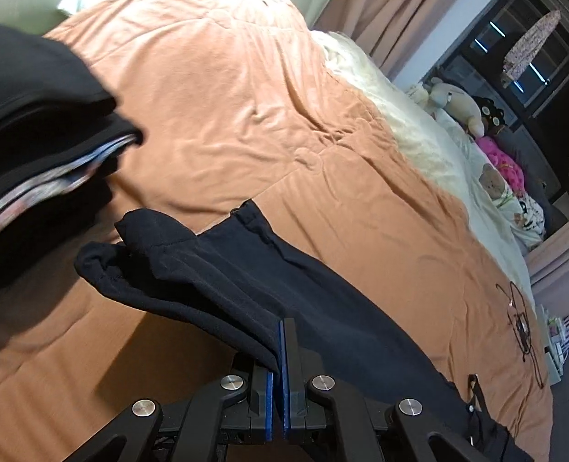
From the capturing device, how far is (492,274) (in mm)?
618

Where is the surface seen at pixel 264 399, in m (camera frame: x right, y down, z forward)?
(-0.005, 0.050, 0.073)

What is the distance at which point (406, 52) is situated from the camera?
1.092m

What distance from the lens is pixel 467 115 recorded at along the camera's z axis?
1103 mm

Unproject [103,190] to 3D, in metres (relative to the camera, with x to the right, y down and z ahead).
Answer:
(-0.153, -0.037, 0.203)

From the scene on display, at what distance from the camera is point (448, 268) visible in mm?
477

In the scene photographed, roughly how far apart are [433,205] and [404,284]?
1.144 feet

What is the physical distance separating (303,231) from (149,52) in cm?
33.6

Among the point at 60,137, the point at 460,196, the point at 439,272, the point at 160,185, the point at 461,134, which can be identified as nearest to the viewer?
the point at 60,137

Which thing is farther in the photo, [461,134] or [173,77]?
[461,134]

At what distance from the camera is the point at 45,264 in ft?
0.532

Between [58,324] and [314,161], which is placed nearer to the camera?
[58,324]

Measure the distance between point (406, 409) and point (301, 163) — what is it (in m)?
0.415

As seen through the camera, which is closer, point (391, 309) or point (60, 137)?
point (60, 137)

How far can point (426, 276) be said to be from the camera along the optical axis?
425mm

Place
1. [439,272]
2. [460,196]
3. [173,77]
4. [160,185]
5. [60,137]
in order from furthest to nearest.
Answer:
1. [460,196]
2. [439,272]
3. [173,77]
4. [160,185]
5. [60,137]

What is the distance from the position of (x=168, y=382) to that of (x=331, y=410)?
0.505ft

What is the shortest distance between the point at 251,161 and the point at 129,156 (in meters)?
0.170

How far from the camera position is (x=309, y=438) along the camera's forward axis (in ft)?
0.205

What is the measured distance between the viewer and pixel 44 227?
0.146 meters

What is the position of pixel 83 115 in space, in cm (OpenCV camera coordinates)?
(-12.3, -7.5, 13.2)

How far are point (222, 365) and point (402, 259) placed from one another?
32.4 cm

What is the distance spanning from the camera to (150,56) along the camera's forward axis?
1.020 ft
